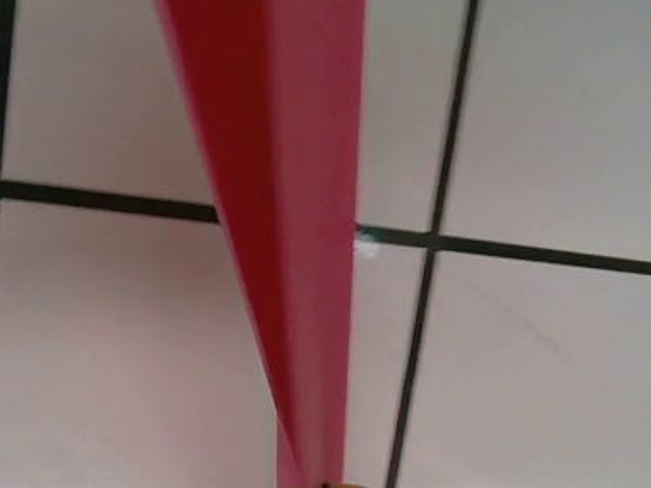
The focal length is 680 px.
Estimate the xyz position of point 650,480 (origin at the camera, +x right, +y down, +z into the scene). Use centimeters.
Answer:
(10.2, 7.4, 21.2)

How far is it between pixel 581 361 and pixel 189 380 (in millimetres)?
112

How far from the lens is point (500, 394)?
18.3 centimetres

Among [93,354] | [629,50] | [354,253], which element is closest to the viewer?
[93,354]

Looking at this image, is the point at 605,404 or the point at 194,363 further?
the point at 605,404

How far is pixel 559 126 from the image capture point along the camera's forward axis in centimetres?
17.8

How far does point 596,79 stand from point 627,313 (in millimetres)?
67

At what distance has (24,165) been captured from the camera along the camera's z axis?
130 millimetres

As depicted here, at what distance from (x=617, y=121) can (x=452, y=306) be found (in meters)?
0.068

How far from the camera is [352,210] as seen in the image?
0.520 feet

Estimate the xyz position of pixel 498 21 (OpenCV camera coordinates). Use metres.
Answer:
(0.042, -0.053, 0.167)

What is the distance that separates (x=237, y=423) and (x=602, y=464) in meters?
0.117

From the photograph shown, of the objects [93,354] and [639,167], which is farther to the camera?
[639,167]

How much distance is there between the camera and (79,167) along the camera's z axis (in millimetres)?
134

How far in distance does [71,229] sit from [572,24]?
0.131m

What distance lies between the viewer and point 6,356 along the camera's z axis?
0.436 ft

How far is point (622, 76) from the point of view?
18.4 centimetres

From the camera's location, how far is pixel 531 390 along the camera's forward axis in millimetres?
188

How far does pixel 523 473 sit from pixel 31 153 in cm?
15.2

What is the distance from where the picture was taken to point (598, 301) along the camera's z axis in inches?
7.58

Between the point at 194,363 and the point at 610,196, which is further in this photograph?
the point at 610,196

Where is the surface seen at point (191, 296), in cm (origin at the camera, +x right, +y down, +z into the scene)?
(-2.9, 1.1, 14.6)

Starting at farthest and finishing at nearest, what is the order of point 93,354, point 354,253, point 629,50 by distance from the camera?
point 629,50
point 354,253
point 93,354
